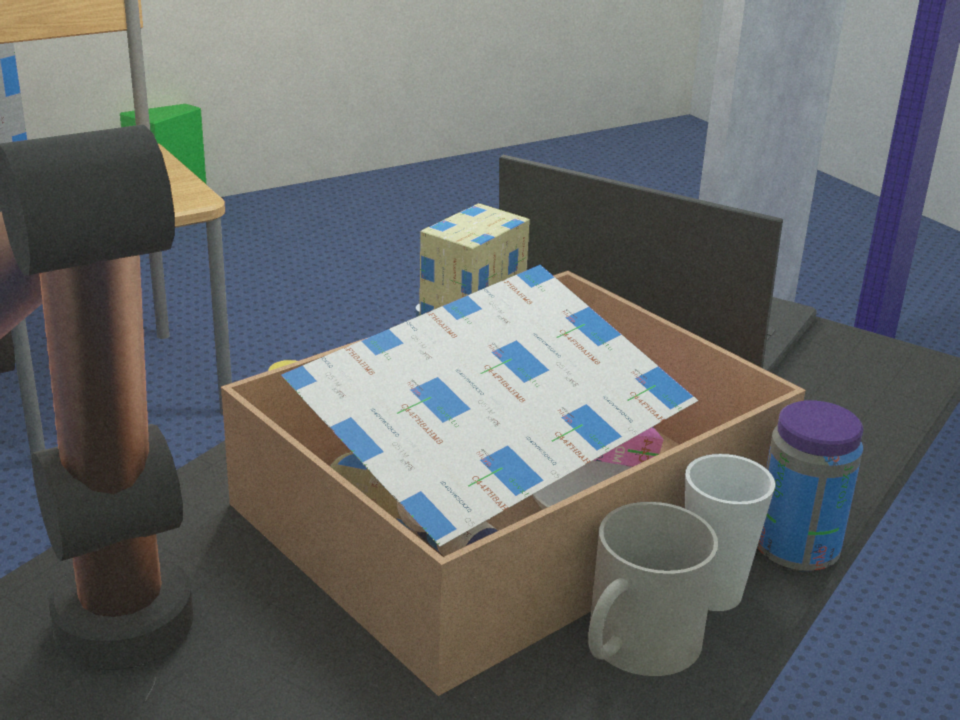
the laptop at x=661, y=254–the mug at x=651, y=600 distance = 49 centimetres
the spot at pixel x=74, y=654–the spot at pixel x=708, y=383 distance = 60 centimetres
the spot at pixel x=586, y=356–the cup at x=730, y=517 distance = 23 centimetres
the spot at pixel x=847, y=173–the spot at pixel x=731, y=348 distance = 279 centimetres
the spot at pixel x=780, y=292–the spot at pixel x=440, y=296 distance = 163 centimetres
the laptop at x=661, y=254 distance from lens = 130 centimetres
